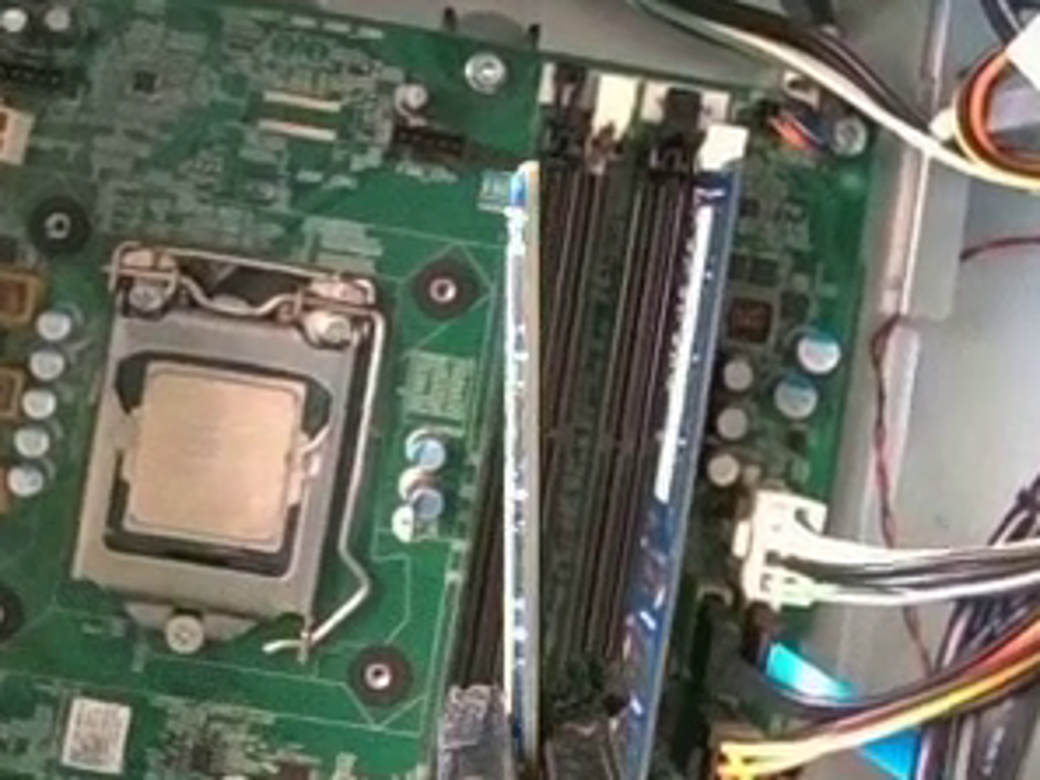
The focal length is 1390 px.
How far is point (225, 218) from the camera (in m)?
0.269
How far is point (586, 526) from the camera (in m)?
0.263
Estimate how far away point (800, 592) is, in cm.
24.6
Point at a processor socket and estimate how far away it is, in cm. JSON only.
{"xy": [239, 379], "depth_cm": 26.3}
